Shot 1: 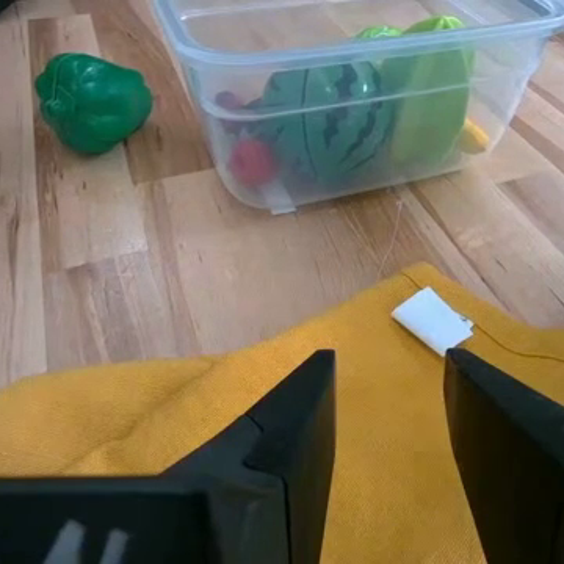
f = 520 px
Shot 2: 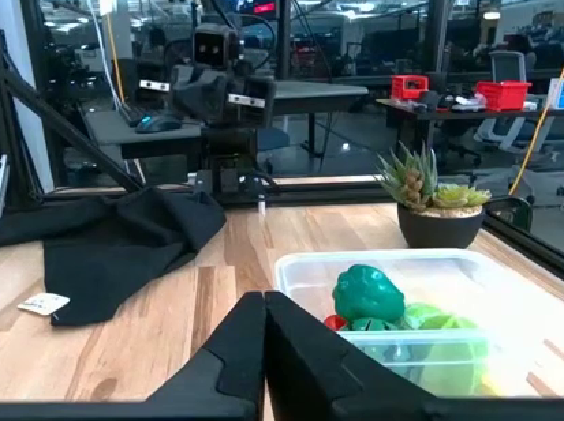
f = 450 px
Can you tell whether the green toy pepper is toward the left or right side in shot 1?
left
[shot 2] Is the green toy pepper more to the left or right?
right
